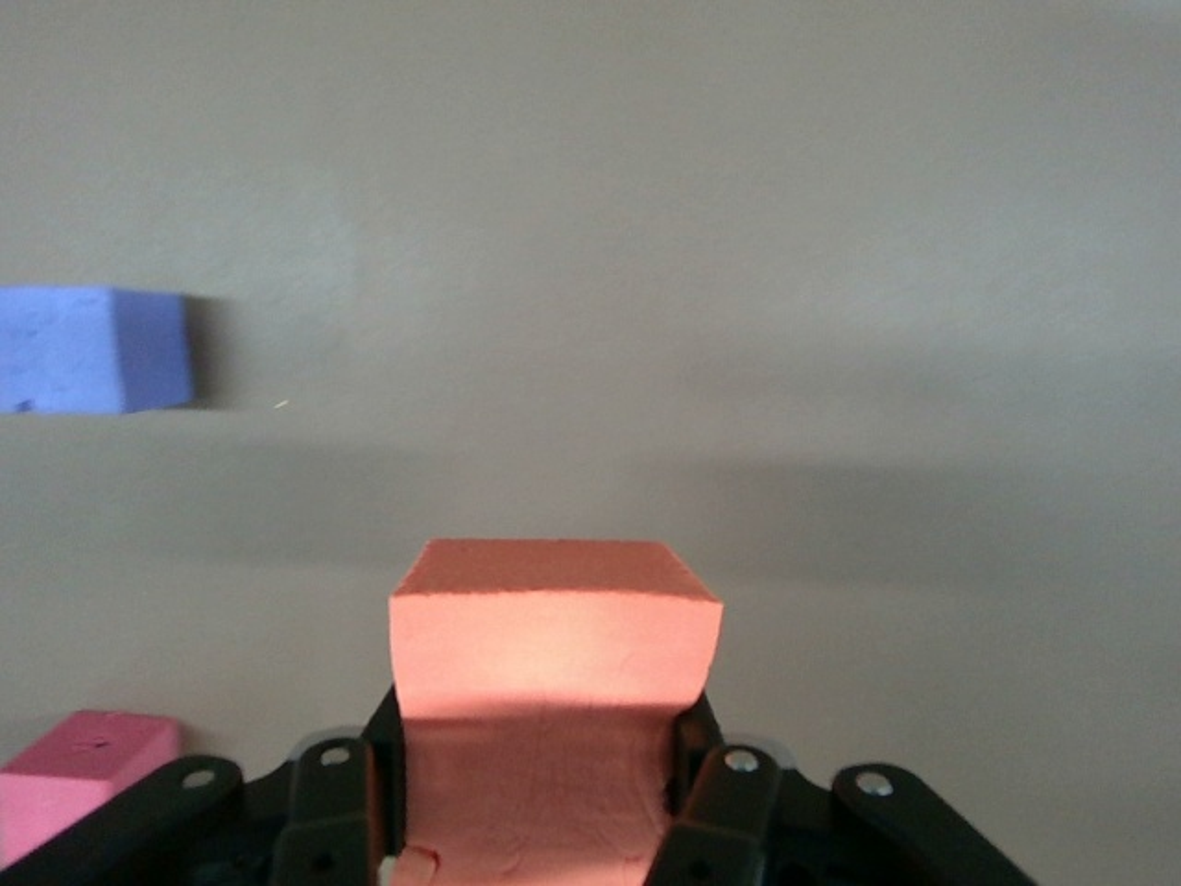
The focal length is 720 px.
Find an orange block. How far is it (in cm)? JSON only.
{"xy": [550, 659], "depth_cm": 12.5}
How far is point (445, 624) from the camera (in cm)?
12.3
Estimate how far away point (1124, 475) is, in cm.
39.6
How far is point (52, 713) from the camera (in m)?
0.424
